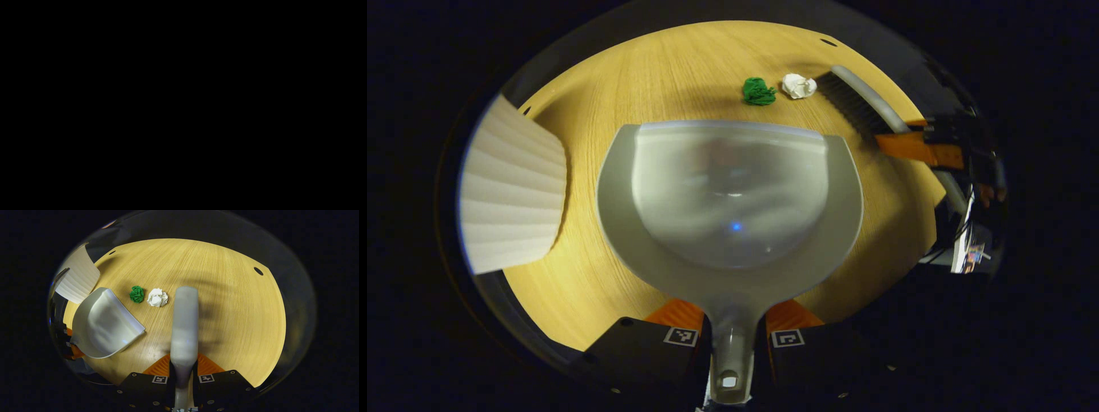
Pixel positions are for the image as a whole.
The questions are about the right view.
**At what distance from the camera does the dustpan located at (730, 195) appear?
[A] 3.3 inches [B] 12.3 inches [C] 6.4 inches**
C

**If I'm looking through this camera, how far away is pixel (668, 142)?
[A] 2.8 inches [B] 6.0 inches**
B

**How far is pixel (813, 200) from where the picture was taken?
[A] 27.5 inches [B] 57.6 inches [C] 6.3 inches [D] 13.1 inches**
C

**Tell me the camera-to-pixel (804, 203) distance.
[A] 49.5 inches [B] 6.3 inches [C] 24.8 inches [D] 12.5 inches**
B

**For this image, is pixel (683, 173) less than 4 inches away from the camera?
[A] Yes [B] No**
B

